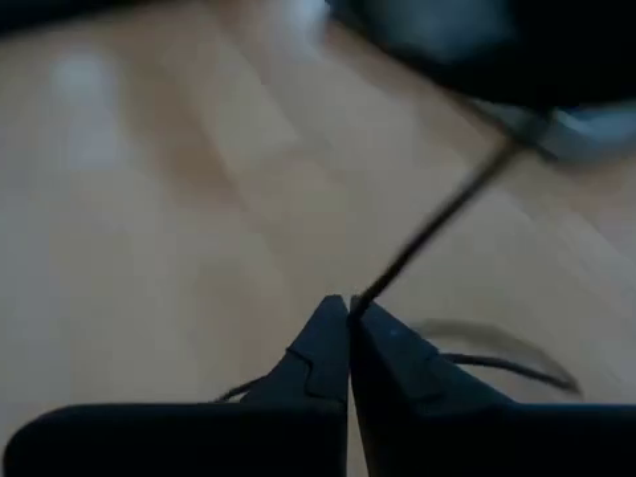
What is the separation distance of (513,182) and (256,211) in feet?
0.394

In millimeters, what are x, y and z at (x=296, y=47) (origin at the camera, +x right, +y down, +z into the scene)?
(-15, -129, 288)

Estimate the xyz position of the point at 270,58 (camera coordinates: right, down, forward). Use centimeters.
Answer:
(-3.1, -11.7, 28.0)

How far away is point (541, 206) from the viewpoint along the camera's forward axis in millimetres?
193

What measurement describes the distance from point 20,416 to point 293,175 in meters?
0.145

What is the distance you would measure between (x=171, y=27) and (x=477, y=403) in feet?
1.115

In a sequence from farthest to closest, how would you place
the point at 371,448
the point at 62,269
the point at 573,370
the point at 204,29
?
the point at 204,29 → the point at 62,269 → the point at 573,370 → the point at 371,448

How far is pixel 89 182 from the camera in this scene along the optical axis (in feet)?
0.698

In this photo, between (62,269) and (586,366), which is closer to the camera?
(586,366)

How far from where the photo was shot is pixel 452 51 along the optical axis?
248 millimetres

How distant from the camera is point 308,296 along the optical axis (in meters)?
0.167

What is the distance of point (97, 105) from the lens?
255mm

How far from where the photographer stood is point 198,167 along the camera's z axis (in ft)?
0.710

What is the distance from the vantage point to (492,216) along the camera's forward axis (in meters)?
0.190

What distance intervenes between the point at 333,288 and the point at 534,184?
10.9 cm

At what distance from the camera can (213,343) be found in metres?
0.156

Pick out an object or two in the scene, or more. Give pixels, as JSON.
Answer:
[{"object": "cord", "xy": [423, 239]}]

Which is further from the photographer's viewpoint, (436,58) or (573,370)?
(436,58)
